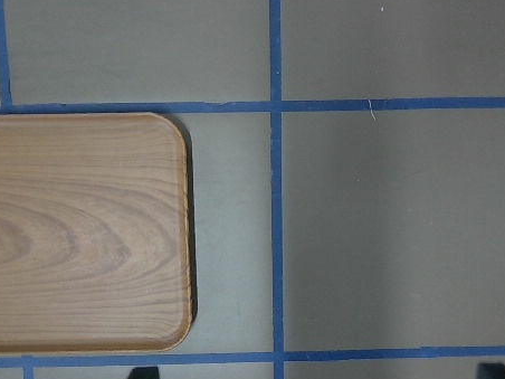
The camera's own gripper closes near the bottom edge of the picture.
how much further forward from the gripper tips to the tray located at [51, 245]
In inches, please. Number only.

12.7

Sideways move to line up with the tray, please. In inches, please.

8.7 left

